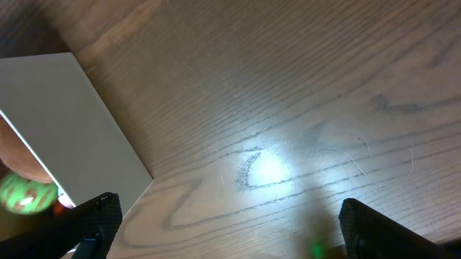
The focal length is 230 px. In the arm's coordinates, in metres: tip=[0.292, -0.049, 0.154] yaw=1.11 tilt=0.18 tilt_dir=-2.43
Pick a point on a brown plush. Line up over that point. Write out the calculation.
Brown plush: pixel (16, 157)
Spot straight below the gripper: (255, 106)
Gap right in the picture ≈ -0.215 m
Gap up in the picture ≈ -0.037 m
Picture right, in the arm's axes = (cos(yaw), sin(yaw)) = (cos(1.11), sin(1.11)) = (0.445, 0.896)
Picture up, in the arm's axes = (-sin(yaw), cos(yaw)) = (-0.896, 0.445)
Move = gap right × picture right + gap up × picture up = -0.215 × (0.445, 0.896) + (-0.037) × (-0.896, 0.445) = (-0.063, -0.209) m
Goal = tip + move = (0.292, -0.049) + (-0.063, -0.209) = (0.229, -0.258) m
Length of the move = √((-0.063)² + (-0.209)²) = 0.218 m
Lined up before the move (within 0.02 m)? 0.218 ≥ 0.02, so no
